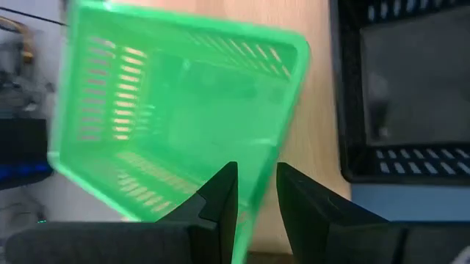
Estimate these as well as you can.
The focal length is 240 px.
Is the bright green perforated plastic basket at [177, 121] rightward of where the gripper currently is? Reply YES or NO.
NO.
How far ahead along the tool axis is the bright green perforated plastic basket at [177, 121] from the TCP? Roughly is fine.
10 cm.
